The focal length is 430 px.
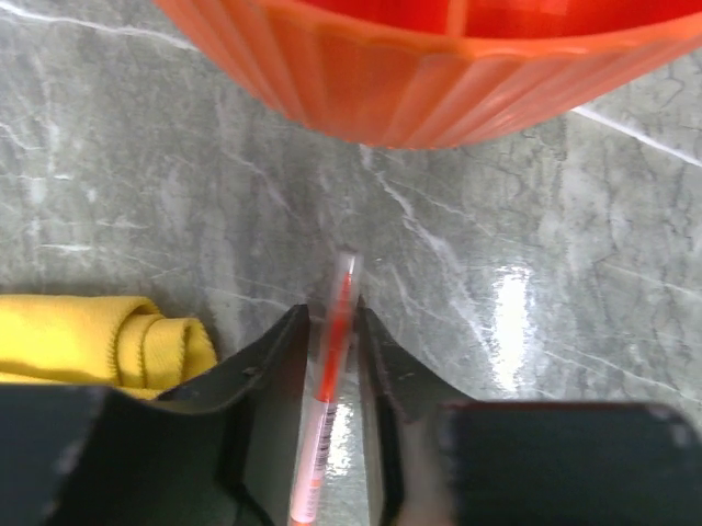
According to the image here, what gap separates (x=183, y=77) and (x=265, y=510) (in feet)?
0.43

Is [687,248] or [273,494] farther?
[687,248]

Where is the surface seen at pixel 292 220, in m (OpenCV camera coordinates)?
(-0.020, -0.016, 0.148)

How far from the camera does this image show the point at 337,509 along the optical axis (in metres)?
0.17

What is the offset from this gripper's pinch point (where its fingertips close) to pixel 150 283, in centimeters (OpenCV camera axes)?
(-6.5, -1.1, 0.3)

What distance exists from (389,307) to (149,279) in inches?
3.39

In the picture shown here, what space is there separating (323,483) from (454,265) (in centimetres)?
9.7

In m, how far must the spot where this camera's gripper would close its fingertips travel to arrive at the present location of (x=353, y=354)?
0.02

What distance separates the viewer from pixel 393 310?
153mm

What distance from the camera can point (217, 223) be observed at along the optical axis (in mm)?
149

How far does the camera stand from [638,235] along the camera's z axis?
147 millimetres

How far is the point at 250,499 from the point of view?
87 millimetres

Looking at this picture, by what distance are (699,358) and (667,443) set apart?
0.16 meters

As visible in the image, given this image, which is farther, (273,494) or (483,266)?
(483,266)

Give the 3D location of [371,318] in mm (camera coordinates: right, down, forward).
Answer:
(7, 16, 132)

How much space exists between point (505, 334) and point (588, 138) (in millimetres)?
72

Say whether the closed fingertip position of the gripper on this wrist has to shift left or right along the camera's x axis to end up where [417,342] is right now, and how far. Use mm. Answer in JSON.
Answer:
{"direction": "right", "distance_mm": 30}

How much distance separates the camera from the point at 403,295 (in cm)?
15.2

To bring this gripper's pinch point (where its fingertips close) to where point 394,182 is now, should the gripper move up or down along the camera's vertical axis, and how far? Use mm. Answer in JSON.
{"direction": "up", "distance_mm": 46}

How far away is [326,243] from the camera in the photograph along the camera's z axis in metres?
0.15

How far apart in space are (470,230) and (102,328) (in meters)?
0.12

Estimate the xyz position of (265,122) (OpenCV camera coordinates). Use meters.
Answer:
(-0.028, -0.048, 0.143)

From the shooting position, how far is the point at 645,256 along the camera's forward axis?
0.487 ft

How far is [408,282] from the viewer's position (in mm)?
151
